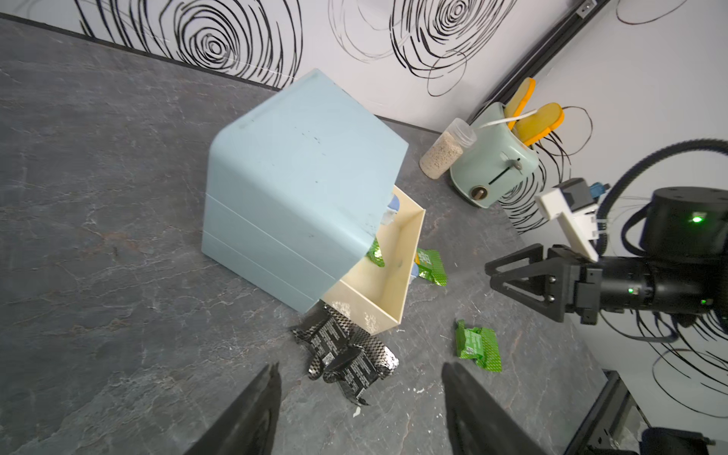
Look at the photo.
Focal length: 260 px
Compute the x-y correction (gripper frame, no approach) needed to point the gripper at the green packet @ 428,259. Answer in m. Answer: 0.118 m right and 0.159 m down.
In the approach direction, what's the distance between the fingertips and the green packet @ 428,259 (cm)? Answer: 31.5 cm.
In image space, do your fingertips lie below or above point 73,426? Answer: Above.
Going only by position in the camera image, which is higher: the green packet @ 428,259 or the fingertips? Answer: The green packet @ 428,259.
